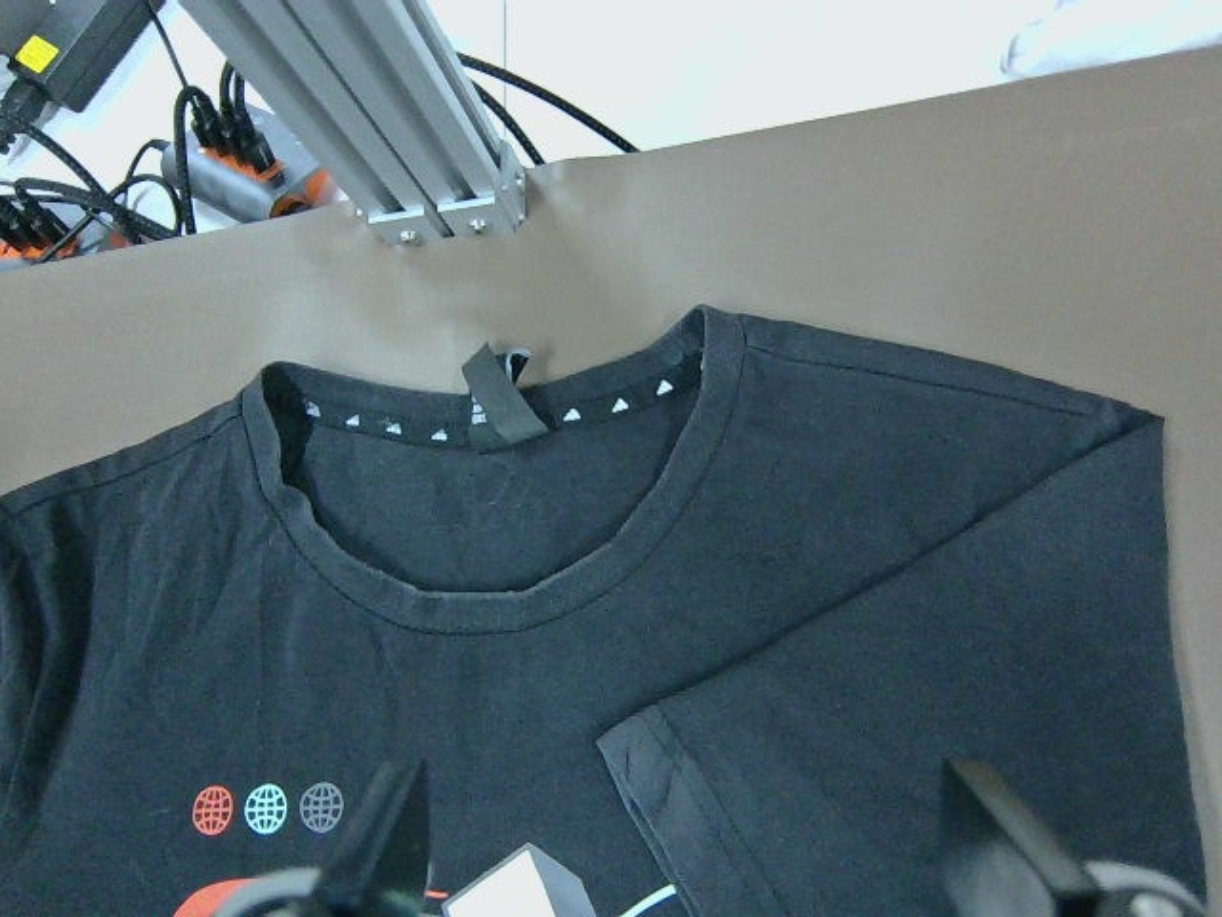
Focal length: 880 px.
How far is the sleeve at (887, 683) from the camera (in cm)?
28.2
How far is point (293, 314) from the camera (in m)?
0.391
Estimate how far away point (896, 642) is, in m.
0.294
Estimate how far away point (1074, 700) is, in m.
0.280
